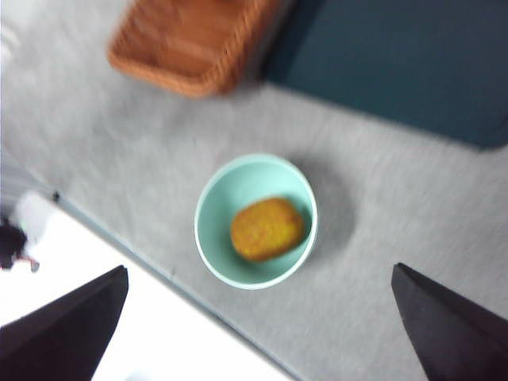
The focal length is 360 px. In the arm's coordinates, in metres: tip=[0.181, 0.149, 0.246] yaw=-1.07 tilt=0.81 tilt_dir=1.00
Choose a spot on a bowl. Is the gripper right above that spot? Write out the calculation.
Bowl: pixel (238, 186)
Where the gripper would land: (373, 297)
Error right in the picture ~ -0.116 m
Error up in the picture ~ 0.105 m
Picture right, in the arm's axes = (cos(yaw), sin(yaw)) = (cos(-1.07), sin(-1.07)) = (0.480, -0.877)
Picture up, in the arm's axes = (-sin(yaw), cos(yaw)) = (0.877, 0.480)
Move = error right * picture right + error up * picture up = -0.116 * (0.480, -0.877) + 0.105 * (0.877, 0.480) = (0.036, 0.152) m
Goal = tip + move = (0.181, 0.149) + (0.036, 0.152) = (0.217, 0.301) m
Distance to move = sqrt(0.036**2 + 0.152**2) = 0.156 m
Lined up (within 0.02 m)? 0.156 >= 0.02, so no
